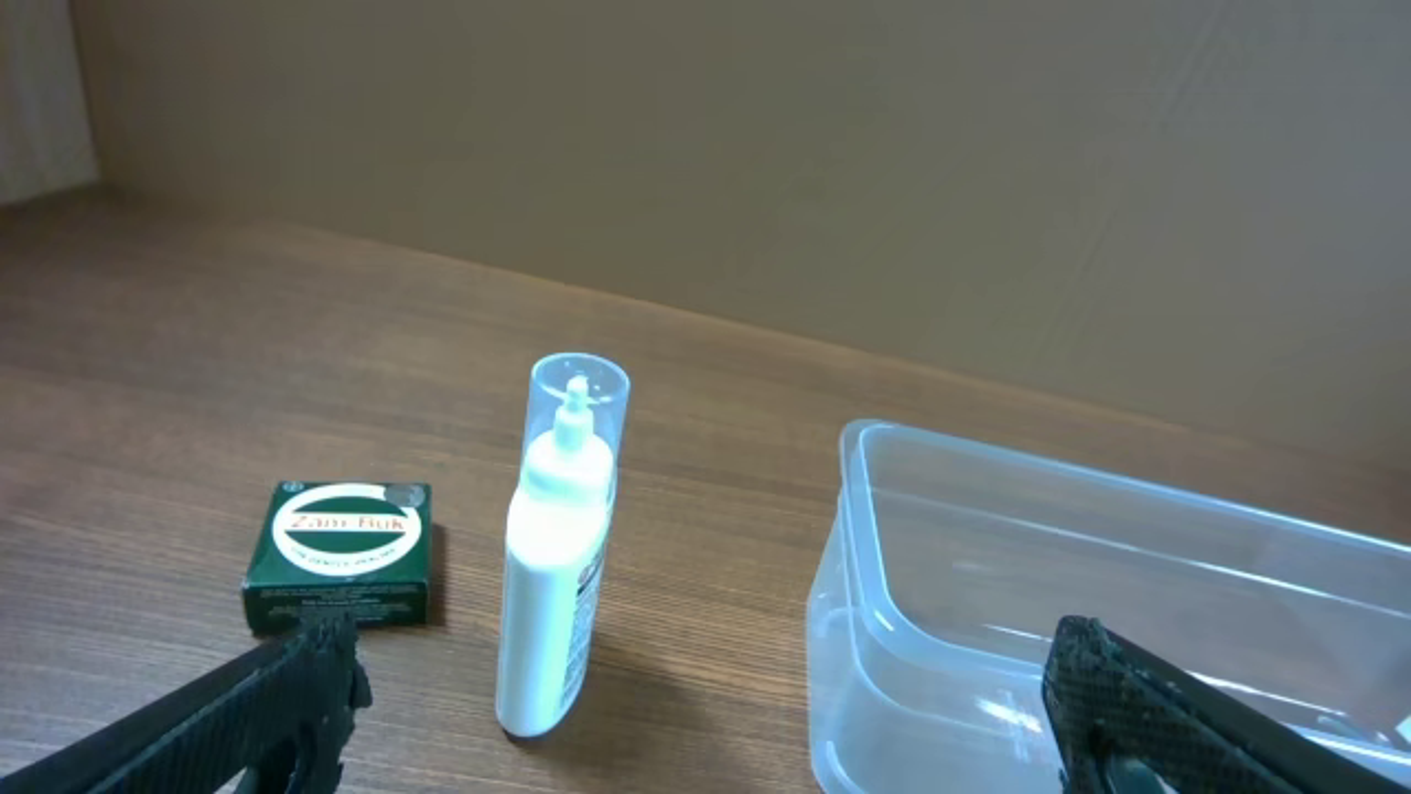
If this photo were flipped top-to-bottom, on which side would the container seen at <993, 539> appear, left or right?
right

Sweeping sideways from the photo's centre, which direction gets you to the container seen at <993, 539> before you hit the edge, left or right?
right

